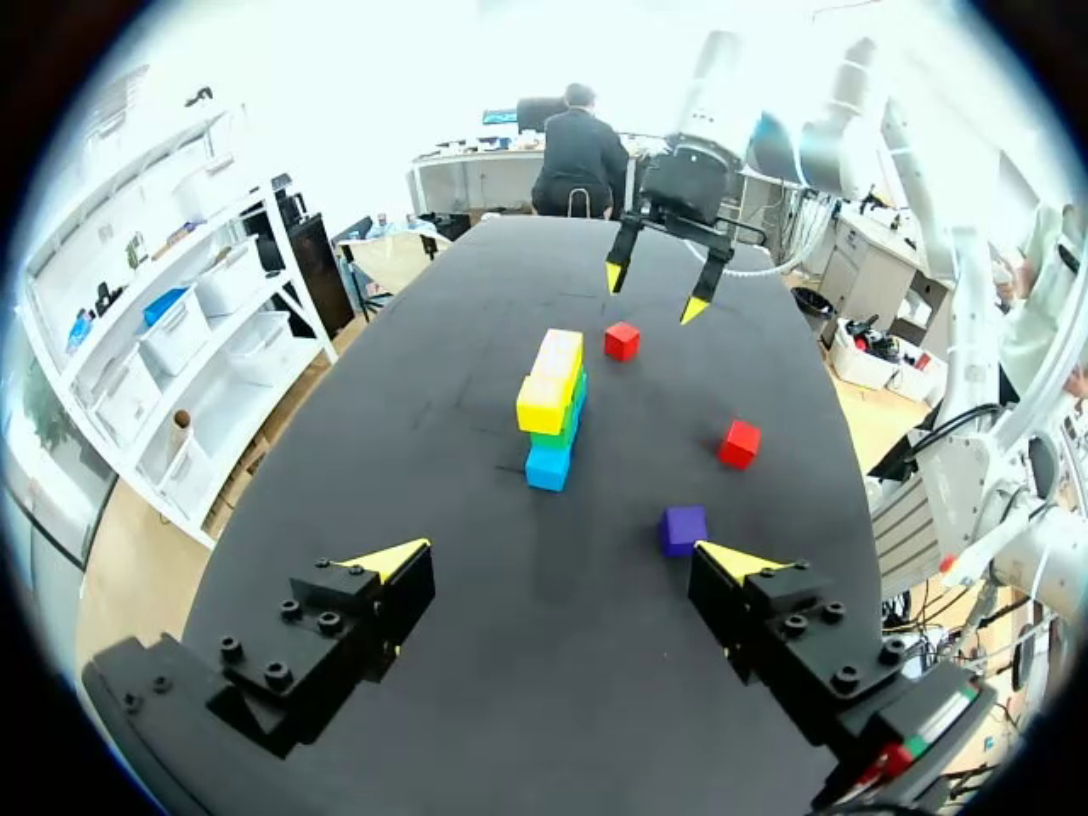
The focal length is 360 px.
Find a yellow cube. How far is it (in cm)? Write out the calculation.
Pixel: (541, 407)
Edges: (538, 433), (544, 377)
Apparent size = √((544 − 538)² + (433 − 377)²) = 56 px
Actual size ≈ 4.1 cm
Distance = focal length × actual size / apparent size = 360 × 4.1 / 56 = 26.4 cm
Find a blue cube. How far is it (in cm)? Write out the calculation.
Pixel: (549, 463)
Edges: (526, 469), (568, 469)
Apparent size = 568 − 526 = 42 px
Actual size ≈ 3.4 cm
Distance = focal length × actual size / apparent size = 360 × 3.4 / 42 = 29.1 cm
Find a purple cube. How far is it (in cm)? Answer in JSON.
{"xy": [682, 522], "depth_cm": 25.0}
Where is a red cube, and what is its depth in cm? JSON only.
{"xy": [738, 449], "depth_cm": 29.7}
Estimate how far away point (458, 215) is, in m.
2.418
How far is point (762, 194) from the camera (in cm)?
204.2
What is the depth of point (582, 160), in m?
1.502
